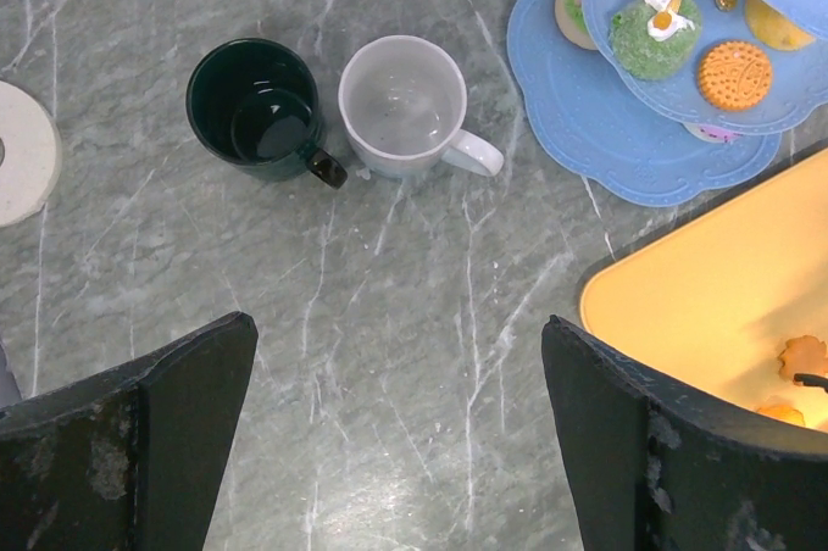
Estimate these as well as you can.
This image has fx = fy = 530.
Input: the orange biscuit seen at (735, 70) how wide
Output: Just about 5.0 centimetres.
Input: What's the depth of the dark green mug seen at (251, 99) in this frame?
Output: It's roughly 41.5 centimetres from the lens.
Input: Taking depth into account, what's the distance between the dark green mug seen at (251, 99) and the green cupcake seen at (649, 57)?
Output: About 29.2 centimetres.
